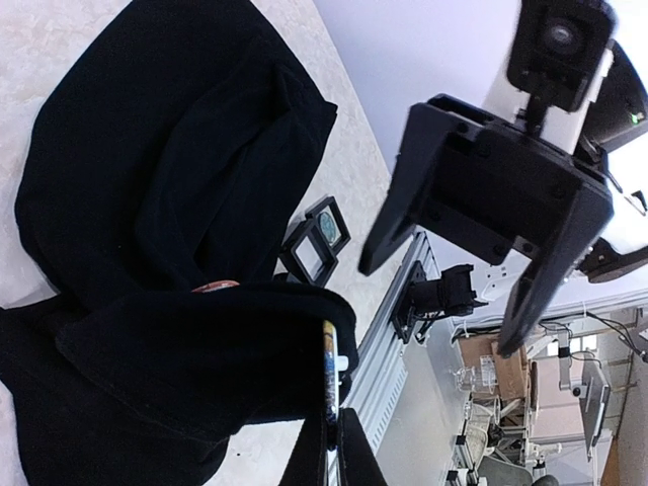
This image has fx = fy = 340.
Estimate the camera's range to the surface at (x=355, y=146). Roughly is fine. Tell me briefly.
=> 24 in, roughly.
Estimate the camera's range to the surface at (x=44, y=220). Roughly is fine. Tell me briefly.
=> 7 in, roughly.
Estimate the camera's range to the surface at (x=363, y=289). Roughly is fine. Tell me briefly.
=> 21 in, roughly.
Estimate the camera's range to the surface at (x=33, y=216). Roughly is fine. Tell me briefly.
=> 7 in, roughly.
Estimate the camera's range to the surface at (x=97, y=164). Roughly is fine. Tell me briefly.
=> 9 in, roughly.
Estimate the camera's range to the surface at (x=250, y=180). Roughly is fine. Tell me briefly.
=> 14 in, roughly.
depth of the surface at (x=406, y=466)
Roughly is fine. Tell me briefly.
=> Approximately 21 in.
